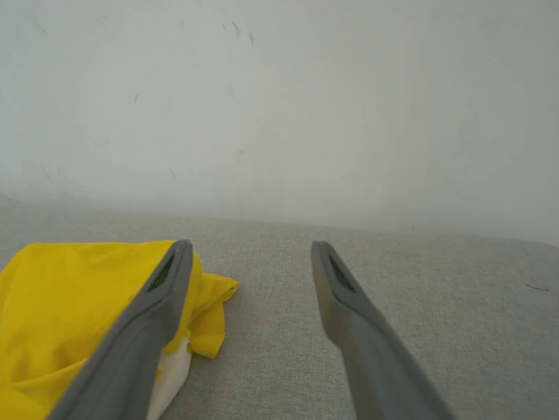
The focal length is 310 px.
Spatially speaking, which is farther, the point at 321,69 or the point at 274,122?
the point at 274,122

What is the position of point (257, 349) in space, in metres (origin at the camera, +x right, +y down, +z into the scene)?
(-0.018, 0.106, 0.238)

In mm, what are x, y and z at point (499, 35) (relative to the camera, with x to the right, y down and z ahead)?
(228, -181, 335)

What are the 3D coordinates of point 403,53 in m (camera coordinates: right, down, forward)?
(0.137, -0.174, 0.355)

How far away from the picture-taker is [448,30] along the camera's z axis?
337 millimetres

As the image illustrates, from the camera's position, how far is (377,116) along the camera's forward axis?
0.401 meters

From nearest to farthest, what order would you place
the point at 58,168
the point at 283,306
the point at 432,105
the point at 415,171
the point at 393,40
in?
the point at 283,306 → the point at 393,40 → the point at 432,105 → the point at 415,171 → the point at 58,168

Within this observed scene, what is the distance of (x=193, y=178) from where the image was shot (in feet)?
1.623

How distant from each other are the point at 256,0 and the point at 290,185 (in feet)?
0.793

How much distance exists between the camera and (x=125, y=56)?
393 millimetres

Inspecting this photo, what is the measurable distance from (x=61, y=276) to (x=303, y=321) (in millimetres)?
180

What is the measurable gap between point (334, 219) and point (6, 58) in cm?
54.9

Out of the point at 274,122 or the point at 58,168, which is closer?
the point at 274,122

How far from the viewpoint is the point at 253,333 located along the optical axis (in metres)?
0.248

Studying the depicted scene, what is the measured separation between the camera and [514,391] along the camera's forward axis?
0.729ft

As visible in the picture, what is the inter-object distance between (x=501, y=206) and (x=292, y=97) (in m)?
0.324

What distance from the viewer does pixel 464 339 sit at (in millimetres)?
254

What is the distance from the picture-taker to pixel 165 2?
350mm

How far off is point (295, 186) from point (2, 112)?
1.628 feet

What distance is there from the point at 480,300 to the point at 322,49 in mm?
304

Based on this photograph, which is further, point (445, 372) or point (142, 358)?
point (445, 372)

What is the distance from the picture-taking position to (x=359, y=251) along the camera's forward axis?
0.342 m

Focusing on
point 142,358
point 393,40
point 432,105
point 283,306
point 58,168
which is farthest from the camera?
point 58,168
